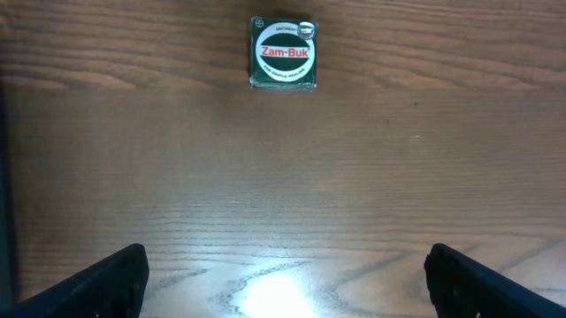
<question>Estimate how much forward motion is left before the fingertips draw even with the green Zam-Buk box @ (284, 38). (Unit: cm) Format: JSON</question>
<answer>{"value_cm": 22.2}</answer>
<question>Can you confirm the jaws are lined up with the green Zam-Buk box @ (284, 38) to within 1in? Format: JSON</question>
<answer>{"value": false}</answer>
